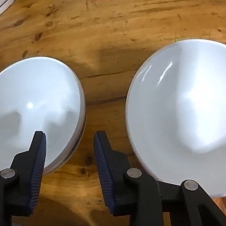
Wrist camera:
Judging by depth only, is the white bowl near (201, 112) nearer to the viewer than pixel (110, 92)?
Yes.

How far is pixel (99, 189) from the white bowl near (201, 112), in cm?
The distance is about 11.0 cm.

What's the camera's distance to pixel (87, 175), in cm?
Looks like 17.1 cm.

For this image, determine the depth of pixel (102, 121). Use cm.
19.0 cm.

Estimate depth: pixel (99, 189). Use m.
Looks like 0.164 m.

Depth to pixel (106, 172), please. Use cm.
I'd estimate 9.2 cm.

